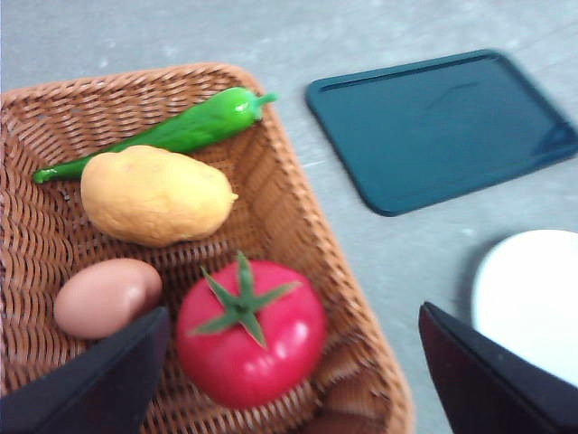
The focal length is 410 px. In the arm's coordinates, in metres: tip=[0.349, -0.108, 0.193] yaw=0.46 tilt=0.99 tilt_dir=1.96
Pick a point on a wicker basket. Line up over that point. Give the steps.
Wicker basket: pixel (55, 122)
Going straight down, the gripper lands at: (277, 396)
Offset right in the image ≈ -0.165 m
Offset up in the image ≈ 0.185 m
Image right, in the arm's axes = (cos(yaw), sin(yaw)) = (cos(0.46), sin(0.46)) = (0.896, 0.444)
Image up, in the arm's axes = (-sin(yaw), cos(yaw)) = (-0.444, 0.896)
Move = offset right × image right + offset up × image up = -0.165 × (0.896, 0.444) + 0.185 × (-0.444, 0.896) = (-0.230, 0.092) m
New position = tip + move = (0.349, -0.108) + (-0.230, 0.092) = (0.119, -0.016) m
Length of the move = √((-0.230)² + 0.092²) = 0.248 m
Already lined up (within 0.02 m)? 0.248 ≥ 0.02, so no
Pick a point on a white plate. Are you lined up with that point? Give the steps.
White plate: pixel (525, 297)
Going straight down, the gripper lands at: (277, 396)
Offset right in the image ≈ 0.197 m
Offset up in the image ≈ 0.089 m
Image right, in the arm's axes = (cos(yaw), sin(yaw)) = (cos(0.46), sin(0.46)) = (0.896, 0.444)
Image up, in the arm's axes = (-sin(yaw), cos(yaw)) = (-0.444, 0.896)
Move = offset right × image right + offset up × image up = 0.197 × (0.896, 0.444) + 0.089 × (-0.444, 0.896) = (0.137, 0.167) m
New position = tip + move = (0.349, -0.108) + (0.137, 0.167) = (0.486, 0.059) m
Length of the move = √(0.137² + 0.167²) = 0.216 m
Lined up (within 0.02 m)? 0.216 ≥ 0.02, so no
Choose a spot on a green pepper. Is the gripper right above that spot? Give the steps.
Green pepper: pixel (231, 110)
Going straight down, the gripper lands at: (277, 396)
Offset right in the image ≈ -0.038 m
Offset up in the image ≈ 0.181 m
Image right, in the arm's axes = (cos(yaw), sin(yaw)) = (cos(0.46), sin(0.46)) = (0.896, 0.444)
Image up, in the arm's axes = (-sin(yaw), cos(yaw)) = (-0.444, 0.896)
Move = offset right × image right + offset up × image up = -0.038 × (0.896, 0.444) + 0.181 × (-0.444, 0.896) = (-0.114, 0.145) m
New position = tip + move = (0.349, -0.108) + (-0.114, 0.145) = (0.235, 0.037) m
Length of the move = √((-0.114)² + 0.145²) = 0.184 m
Lined up (within 0.02 m)? 0.184 ≥ 0.02, so no
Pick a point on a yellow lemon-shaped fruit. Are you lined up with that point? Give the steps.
Yellow lemon-shaped fruit: pixel (149, 196)
Going straight down, the gripper lands at: (277, 396)
Offset right in the image ≈ -0.081 m
Offset up in the image ≈ 0.109 m
Image right, in the arm's axes = (cos(yaw), sin(yaw)) = (cos(0.46), sin(0.46)) = (0.896, 0.444)
Image up, in the arm's axes = (-sin(yaw), cos(yaw)) = (-0.444, 0.896)
Move = offset right × image right + offset up × image up = -0.081 × (0.896, 0.444) + 0.109 × (-0.444, 0.896) = (-0.121, 0.062) m
New position = tip + move = (0.349, -0.108) + (-0.121, 0.062) = (0.228, -0.046) m
Length of the move = √((-0.121)² + 0.062²) = 0.136 m
Lined up (within 0.02 m)? 0.136 ≥ 0.02, so no
